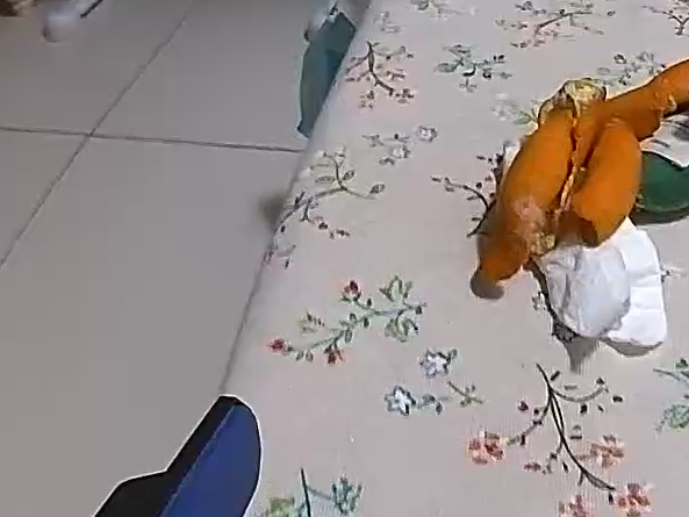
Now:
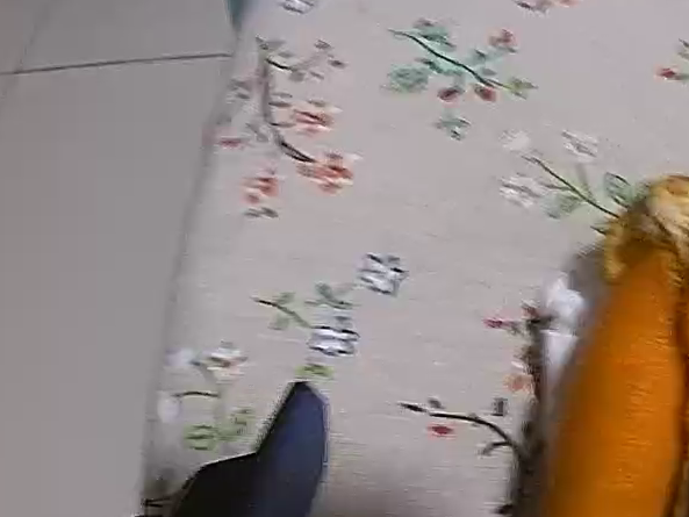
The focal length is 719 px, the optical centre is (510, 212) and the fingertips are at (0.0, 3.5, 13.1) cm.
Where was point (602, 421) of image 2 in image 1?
[532, 153]
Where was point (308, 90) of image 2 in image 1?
[394, 64]
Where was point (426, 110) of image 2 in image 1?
[455, 79]
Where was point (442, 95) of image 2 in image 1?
[464, 74]
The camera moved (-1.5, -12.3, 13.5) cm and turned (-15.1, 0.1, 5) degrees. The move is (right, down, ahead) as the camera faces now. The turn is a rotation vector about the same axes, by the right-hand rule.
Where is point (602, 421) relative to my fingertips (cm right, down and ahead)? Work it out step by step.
Match in image 1: (532, 153)
Lens distortion: small
Corrected for the turn = (532, 153) rotated by (15.1, -0.1, -5) degrees = (518, -48)
Disparity in y = -48 − 421 = -469 px
Pixels from centre = -48 − 212 = -260 px
Depth = (focal length × move down − pixels from centre × move ahead) / disparity = (719 × (-12.3) − (-260) × 13.5) / (-469) = (-8843.7 − (-3510)) / (-469) = -5333.7 / (-469) = 11.4 cm
Right of the camera = (x − centre x) × depth / focal length = (602 − 510) × 11.4 / 719 = 1.5 cm
Down from the camera = (y − centre y) × depth / focal length = (421 − 212) × 11.4 / 719 = 3.3 cm
From the fingertips = (right, down, depth) − fingertips = (1.5, 3.3, 11.4) − (0.0, 3.5, 13.1) = (1.5, -0.2, -1.7) cm
If I closed now, would that point be between the fingertips? yes
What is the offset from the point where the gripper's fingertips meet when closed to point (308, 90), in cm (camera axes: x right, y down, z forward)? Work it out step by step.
Match in image 1: (394, 64)
Lens distortion: small
Corrected for the turn = (394, 64) rotated by (15.1, -0.1, -5) degrees = (359, -138)
Disparity in y = -138 − 90 = -228 px
Pixels from centre = -138 − 212 = -350 px
Depth = (focal length × move down − pixels from centre × move ahead) / disparity = (719 × (-12.3) − (-350) × 13.5) / (-228) = (-8843.7 − (-4725)) / (-228) = -4118.7 / (-228) = 18.1 cm
Right of the camera ≈ -5.3 cm
Down from the camera ≈ -3.2 cm
From the fingertips = (right, down, depth) − fingertips = (-5.3, -3.2, 18.1) − (0.0, 3.5, 13.1) = (-5.3, -6.7, 5.0) cm
If I closed now, would that point be between the fingertips? no
